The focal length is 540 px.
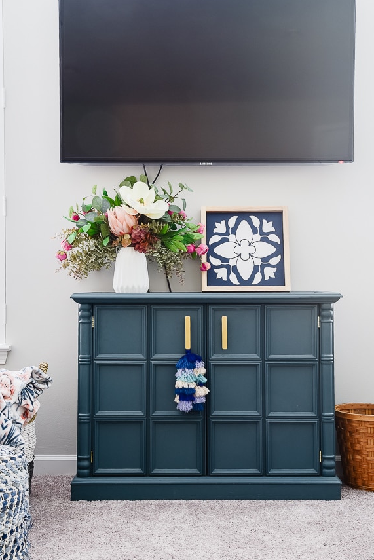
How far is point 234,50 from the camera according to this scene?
2428 mm

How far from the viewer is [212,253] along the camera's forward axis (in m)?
2.49

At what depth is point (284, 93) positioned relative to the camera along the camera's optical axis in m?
2.44

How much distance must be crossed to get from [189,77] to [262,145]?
45 cm

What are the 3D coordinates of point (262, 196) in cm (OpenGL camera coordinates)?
(36, 40, -257)

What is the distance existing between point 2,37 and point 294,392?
6.89 ft

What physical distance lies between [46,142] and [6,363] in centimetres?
107

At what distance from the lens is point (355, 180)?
2.56m

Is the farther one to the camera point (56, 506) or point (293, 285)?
point (293, 285)

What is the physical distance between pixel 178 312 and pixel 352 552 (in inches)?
41.4

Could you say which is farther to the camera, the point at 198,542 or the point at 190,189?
the point at 190,189

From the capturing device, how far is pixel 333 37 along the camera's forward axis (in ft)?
7.92

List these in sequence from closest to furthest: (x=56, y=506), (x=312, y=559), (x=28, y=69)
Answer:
(x=312, y=559) → (x=56, y=506) → (x=28, y=69)

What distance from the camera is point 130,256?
7.61ft

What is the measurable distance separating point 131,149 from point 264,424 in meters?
1.34

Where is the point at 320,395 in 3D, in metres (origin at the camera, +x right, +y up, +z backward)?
(0.55, -0.48, -2.21)

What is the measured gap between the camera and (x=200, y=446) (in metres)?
2.20

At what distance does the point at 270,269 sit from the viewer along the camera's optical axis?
97.2 inches

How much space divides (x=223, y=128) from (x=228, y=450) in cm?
142

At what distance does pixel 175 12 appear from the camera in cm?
241

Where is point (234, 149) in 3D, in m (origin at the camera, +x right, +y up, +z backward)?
(0.22, 0.60, -2.45)

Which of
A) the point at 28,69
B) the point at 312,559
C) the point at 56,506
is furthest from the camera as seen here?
the point at 28,69

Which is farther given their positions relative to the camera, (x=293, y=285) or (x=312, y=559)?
(x=293, y=285)
